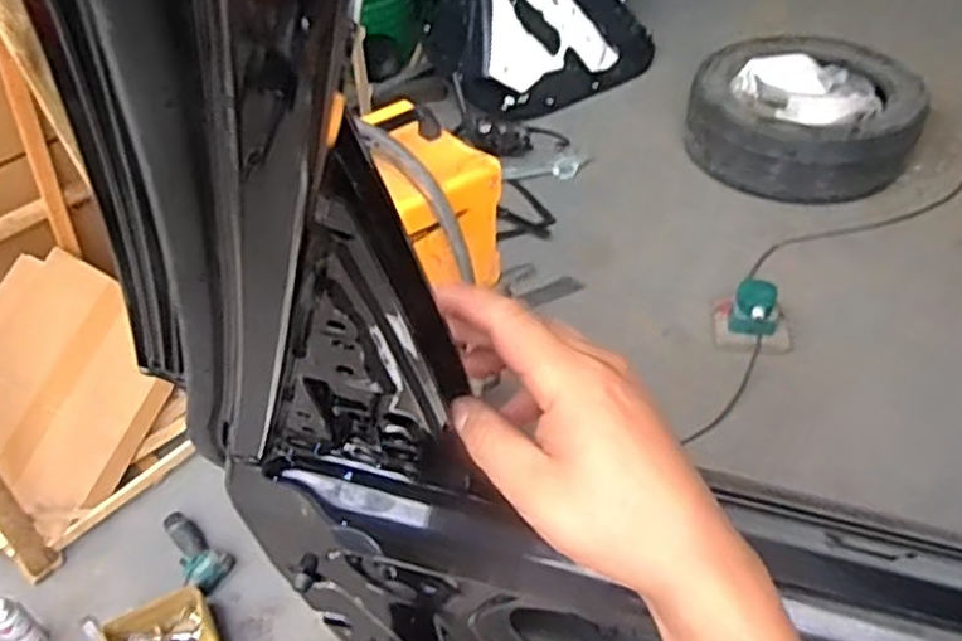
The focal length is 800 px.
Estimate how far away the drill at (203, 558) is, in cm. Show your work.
Edge pixels: (163, 521), (226, 577)
True size ~ 18.6 cm
Apparent size = sqrt((226 - 163)**2 + (577 - 521)**2) = 84 px
Distance from the camera = focal length * true size / apparent size = 800 * 18.6 / 84 = 177.1 cm
